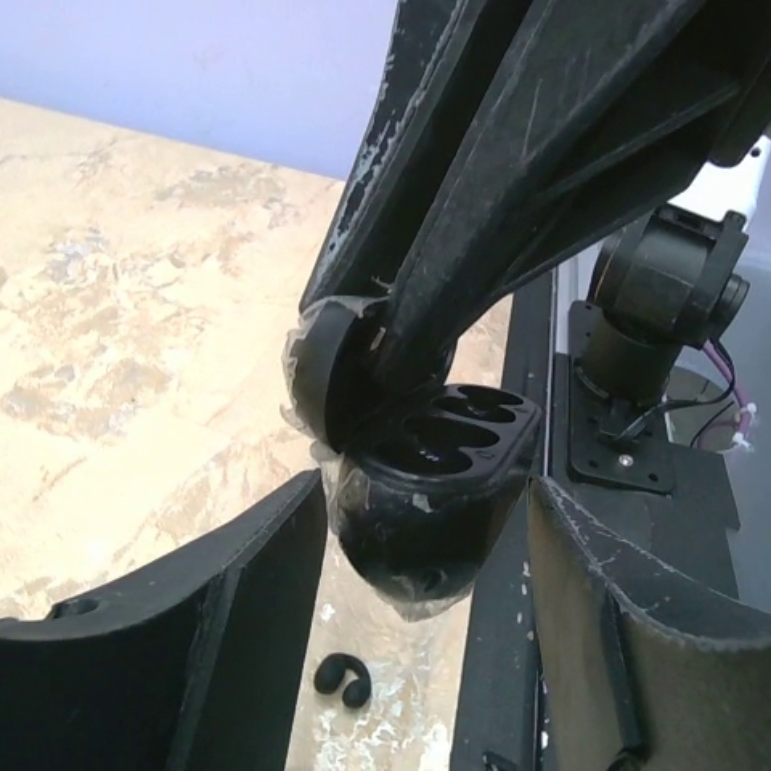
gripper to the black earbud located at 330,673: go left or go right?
left
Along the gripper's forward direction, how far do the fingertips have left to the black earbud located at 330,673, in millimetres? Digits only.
13
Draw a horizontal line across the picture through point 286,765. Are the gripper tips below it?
no
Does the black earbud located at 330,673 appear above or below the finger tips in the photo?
below
